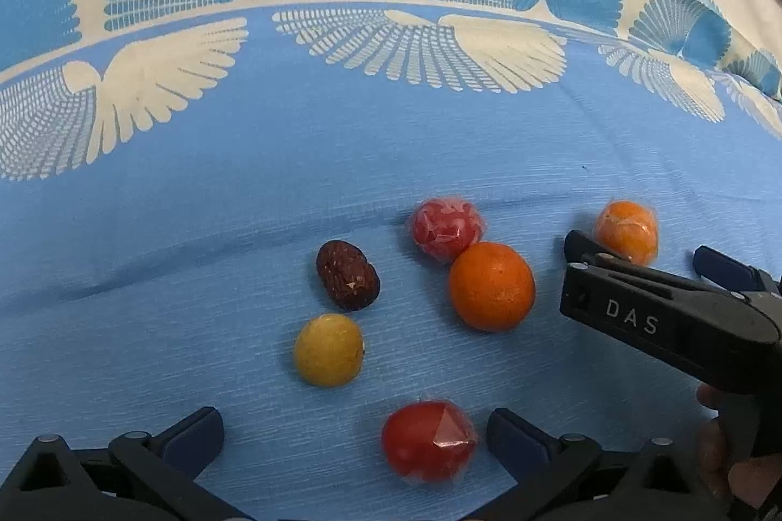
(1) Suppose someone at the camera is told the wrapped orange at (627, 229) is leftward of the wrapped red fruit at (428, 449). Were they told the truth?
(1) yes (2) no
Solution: (2)
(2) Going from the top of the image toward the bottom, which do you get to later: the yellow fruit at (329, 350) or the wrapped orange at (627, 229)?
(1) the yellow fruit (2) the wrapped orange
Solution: (1)
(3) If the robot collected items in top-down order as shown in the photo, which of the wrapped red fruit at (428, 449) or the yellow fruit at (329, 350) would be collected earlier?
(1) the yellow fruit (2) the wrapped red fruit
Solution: (1)
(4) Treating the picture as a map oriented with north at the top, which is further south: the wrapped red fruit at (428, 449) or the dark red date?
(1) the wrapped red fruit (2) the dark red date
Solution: (1)
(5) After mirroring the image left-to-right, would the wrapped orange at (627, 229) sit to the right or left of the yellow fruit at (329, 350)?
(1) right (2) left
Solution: (2)
